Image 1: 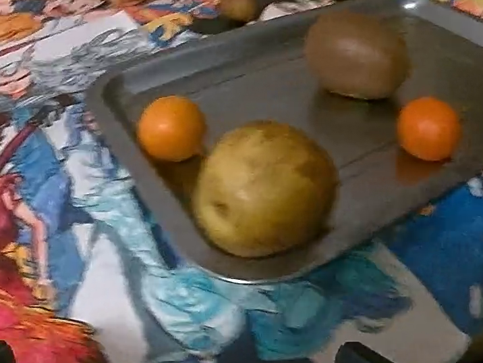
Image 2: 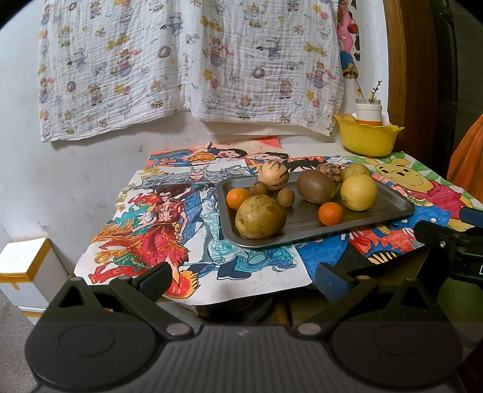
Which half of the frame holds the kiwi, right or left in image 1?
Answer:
right
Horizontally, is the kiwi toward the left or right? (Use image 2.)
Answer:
right
